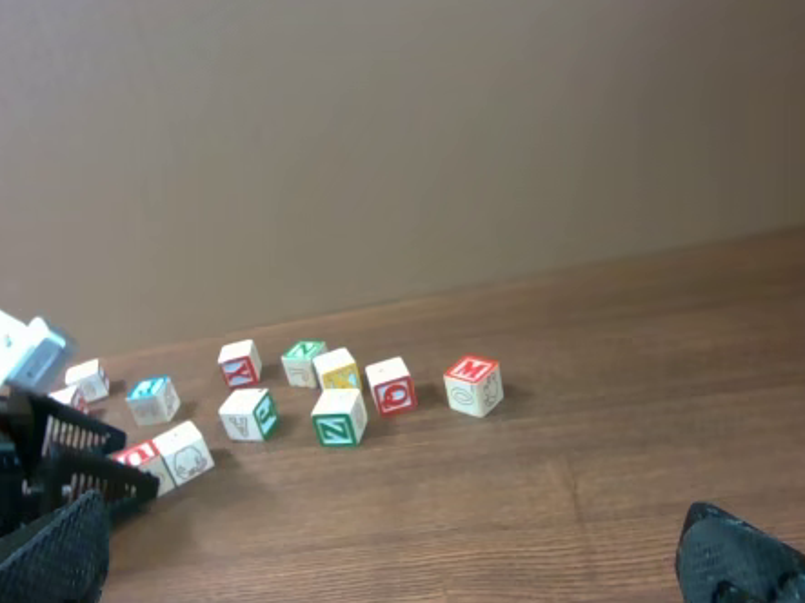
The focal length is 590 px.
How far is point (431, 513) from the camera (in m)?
0.354
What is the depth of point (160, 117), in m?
0.566
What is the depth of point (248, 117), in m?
0.564
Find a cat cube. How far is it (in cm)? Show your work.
Pixel: (475, 387)
Opposite edges: (473, 356), (473, 415)
Size in pixels = 415 - 356 = 59 px
Physical size ~ 4.3 cm
Depth = focal length * physical size / size in pixels = 590 * 4.3 / 59 = 43.0 cm
